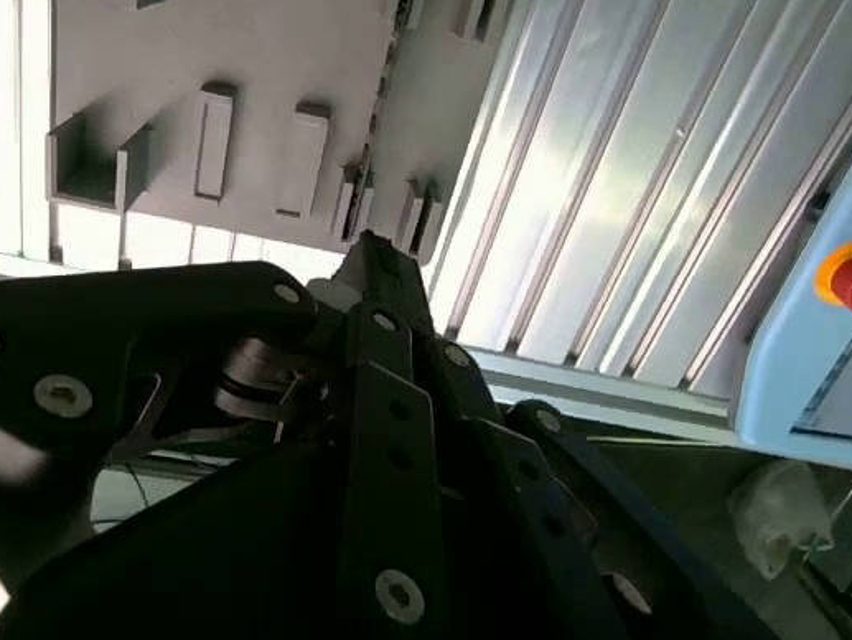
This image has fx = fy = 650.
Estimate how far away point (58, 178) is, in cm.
30.8
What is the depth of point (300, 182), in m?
0.336
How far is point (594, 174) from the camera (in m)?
0.348
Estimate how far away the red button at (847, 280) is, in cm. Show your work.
Real size ≈ 2.4 cm
Edge pixels: (847, 259), (847, 307)
Size in pixels = 307 - 259 = 48 px
Depth = focal length × real size / size in pixels = 650 × 2.4 / 48 = 32.5 cm
